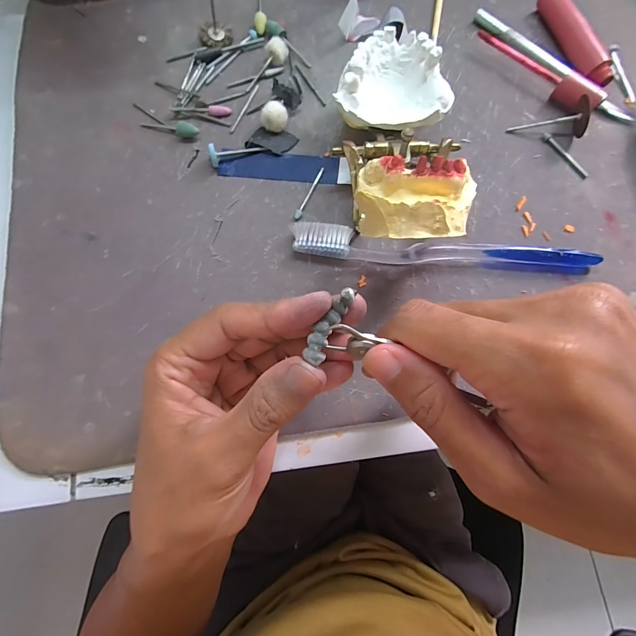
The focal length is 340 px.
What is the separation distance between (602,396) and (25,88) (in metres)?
0.38

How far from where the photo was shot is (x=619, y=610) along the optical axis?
0.84 metres

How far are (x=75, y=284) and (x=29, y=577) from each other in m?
0.46

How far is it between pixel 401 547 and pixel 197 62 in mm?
508

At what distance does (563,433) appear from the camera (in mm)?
92

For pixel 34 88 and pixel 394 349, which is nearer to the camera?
pixel 394 349

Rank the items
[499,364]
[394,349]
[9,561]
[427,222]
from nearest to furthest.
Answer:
[499,364] → [394,349] → [427,222] → [9,561]

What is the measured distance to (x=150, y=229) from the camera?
0.23 m

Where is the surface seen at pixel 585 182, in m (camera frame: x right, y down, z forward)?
(0.182, -0.092, 0.229)

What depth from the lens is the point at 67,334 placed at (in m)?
0.22

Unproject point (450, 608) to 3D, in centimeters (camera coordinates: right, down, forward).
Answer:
(13.4, 29.3, 34.0)

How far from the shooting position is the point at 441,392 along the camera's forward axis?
4.48 inches

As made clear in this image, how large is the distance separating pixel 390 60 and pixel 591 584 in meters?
1.16

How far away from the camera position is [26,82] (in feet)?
0.84

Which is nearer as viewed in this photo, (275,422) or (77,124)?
(275,422)

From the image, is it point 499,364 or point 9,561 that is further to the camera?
point 9,561

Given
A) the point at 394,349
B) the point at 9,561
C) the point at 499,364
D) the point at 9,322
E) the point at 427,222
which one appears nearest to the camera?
the point at 499,364

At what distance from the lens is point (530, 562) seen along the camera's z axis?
858 mm

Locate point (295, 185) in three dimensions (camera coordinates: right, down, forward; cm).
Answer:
(-1.5, -9.1, 23.6)

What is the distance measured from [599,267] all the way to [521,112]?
12.4cm

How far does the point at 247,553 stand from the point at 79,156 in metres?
0.42

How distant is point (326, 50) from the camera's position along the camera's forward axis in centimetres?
26.4

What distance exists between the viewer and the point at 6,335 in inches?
8.39
